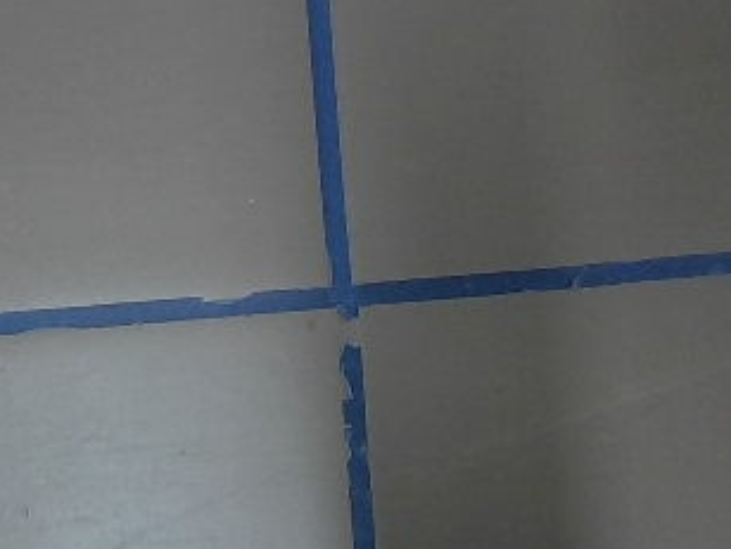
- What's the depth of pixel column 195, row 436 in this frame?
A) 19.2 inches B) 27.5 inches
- A) 19.2 inches
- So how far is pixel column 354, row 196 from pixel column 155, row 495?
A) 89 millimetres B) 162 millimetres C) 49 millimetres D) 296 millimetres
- B) 162 millimetres
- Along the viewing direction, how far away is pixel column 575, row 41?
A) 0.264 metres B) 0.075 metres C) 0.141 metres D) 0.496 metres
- D) 0.496 metres
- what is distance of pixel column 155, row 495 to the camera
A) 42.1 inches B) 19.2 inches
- B) 19.2 inches
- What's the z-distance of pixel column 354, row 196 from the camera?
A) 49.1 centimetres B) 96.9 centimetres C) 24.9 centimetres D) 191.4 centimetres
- A) 49.1 centimetres
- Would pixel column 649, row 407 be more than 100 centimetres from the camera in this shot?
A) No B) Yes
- A) No
